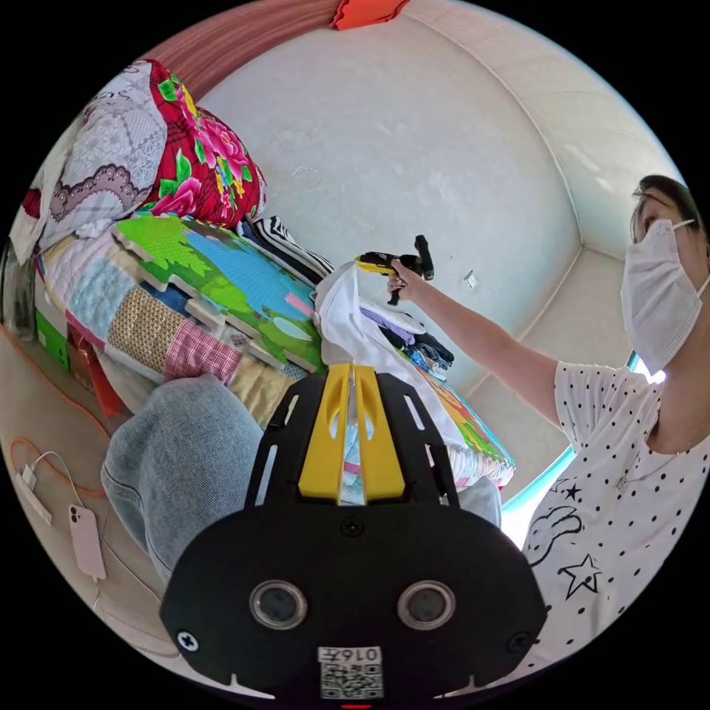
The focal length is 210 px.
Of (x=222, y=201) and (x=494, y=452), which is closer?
(x=222, y=201)

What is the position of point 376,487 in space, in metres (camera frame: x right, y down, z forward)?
(0.006, 0.041, 0.061)

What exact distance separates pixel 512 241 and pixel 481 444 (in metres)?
1.722

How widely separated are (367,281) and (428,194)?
0.728 m

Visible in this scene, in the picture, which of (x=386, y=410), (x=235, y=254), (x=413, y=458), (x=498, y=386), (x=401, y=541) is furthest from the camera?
(x=498, y=386)

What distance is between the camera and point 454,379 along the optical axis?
197.2 cm

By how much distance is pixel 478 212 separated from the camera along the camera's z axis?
112.7 cm

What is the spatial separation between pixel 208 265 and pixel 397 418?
34.6cm

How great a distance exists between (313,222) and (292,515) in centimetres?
131.5

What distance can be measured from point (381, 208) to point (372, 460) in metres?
1.379

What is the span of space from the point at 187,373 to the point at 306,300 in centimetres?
38.6

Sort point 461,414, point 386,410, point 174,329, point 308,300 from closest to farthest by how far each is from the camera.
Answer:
point 386,410 < point 174,329 < point 308,300 < point 461,414

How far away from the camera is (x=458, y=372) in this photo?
1932mm

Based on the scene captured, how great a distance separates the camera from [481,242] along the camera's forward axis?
1.259m

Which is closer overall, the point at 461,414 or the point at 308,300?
the point at 308,300

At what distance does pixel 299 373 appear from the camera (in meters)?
0.273

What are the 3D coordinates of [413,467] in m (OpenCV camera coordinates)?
(0.019, 0.037, 0.066)

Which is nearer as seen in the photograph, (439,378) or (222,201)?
(222,201)

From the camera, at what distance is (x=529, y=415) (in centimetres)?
149.9

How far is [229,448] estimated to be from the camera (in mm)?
136

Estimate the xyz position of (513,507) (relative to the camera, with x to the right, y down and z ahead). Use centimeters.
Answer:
(148.9, 138.9, 134.8)

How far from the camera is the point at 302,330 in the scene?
1.115 ft

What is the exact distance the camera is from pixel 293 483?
0.061 m
